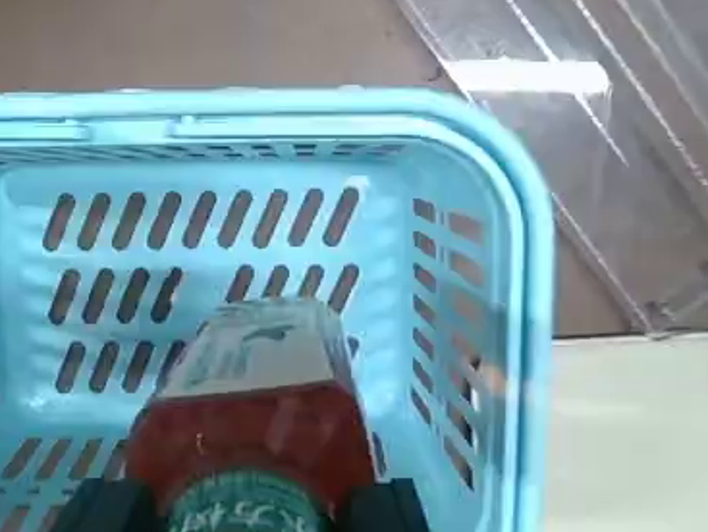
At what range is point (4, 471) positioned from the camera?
41.0cm

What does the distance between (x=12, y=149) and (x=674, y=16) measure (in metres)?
0.378

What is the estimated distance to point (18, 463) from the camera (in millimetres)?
419

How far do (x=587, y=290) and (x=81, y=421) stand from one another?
334mm

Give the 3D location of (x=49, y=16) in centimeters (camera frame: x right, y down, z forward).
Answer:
(-18.1, -14.9, 43.2)

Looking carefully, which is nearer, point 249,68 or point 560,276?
point 249,68

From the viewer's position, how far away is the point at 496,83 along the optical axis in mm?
456

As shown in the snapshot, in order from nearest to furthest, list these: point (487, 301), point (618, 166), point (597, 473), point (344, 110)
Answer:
point (344, 110)
point (487, 301)
point (618, 166)
point (597, 473)

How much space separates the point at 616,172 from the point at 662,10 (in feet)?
0.319

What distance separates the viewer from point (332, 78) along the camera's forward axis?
1.477 ft

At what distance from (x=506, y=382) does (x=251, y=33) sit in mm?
261

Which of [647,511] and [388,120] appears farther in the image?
[647,511]

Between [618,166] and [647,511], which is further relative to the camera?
[647,511]

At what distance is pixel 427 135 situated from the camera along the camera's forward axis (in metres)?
0.283

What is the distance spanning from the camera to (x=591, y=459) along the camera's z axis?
504 millimetres

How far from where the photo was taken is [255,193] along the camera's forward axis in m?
0.457

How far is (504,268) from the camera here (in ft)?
0.990

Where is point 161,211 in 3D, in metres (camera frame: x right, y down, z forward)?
(-0.120, -0.034, 0.455)

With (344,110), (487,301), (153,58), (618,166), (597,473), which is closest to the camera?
(344,110)

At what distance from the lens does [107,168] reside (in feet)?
1.467

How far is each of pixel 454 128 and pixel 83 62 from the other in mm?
263

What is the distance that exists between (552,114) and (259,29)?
0.183 metres

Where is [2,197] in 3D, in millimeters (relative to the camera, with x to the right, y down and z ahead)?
(-216, -42, 443)
